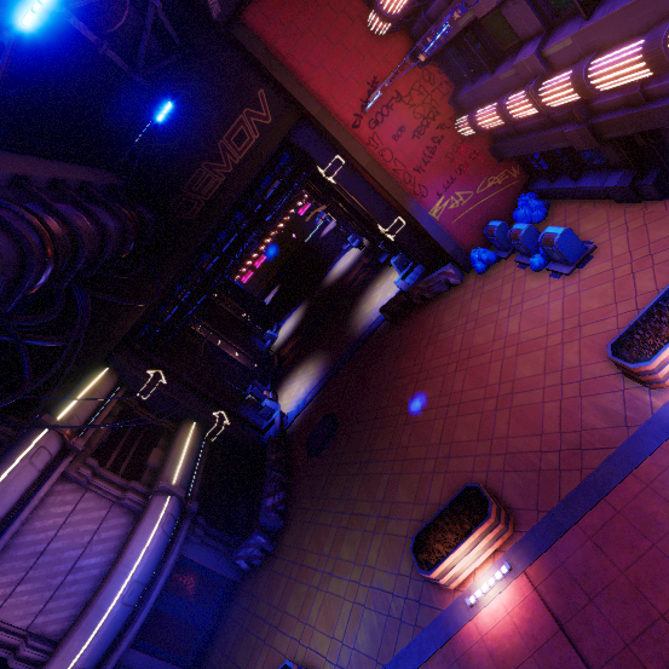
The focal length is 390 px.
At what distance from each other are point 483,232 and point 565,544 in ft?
39.5

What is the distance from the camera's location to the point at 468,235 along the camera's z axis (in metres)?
16.0

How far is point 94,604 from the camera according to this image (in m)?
11.9

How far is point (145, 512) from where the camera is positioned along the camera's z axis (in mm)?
13765

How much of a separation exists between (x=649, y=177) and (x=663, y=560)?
973 cm

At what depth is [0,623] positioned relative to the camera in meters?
11.5

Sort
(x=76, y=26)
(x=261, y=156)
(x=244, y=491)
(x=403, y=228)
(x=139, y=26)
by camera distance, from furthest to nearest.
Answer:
(x=244, y=491)
(x=403, y=228)
(x=261, y=156)
(x=139, y=26)
(x=76, y=26)

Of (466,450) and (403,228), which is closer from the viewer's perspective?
(466,450)

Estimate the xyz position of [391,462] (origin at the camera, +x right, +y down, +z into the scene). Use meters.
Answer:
(1.86, 4.15, 12.84)

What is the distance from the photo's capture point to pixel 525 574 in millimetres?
7792

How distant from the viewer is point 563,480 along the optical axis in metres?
8.28

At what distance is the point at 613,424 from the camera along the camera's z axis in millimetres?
8159

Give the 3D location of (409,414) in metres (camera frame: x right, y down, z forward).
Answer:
(2.62, 2.76, 13.65)

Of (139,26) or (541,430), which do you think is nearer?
(541,430)

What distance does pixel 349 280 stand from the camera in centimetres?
2943

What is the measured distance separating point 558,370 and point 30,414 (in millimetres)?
17379

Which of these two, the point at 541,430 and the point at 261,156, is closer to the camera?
the point at 541,430

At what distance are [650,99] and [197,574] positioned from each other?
19.9m

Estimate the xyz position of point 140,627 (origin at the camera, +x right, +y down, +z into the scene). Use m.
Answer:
(-6.50, 9.80, 13.47)

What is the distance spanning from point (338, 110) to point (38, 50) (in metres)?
10.4

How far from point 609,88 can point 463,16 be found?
14.7 feet

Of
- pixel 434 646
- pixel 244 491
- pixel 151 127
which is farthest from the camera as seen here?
pixel 244 491

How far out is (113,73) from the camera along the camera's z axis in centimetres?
1419
